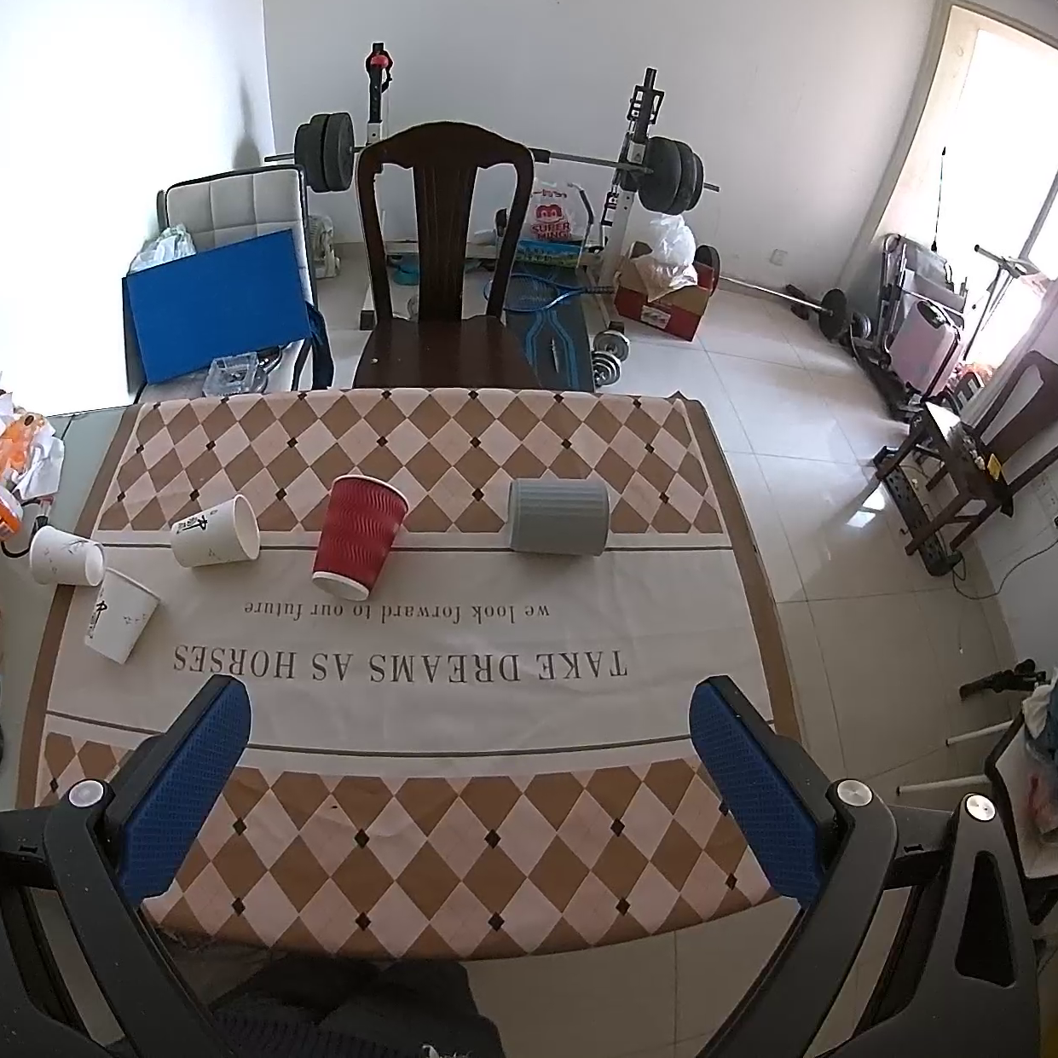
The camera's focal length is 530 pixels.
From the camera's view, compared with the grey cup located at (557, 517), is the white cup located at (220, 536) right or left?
Left.
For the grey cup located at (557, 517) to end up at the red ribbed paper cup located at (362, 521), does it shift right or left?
Left.
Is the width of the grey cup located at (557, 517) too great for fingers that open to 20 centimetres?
Nope.
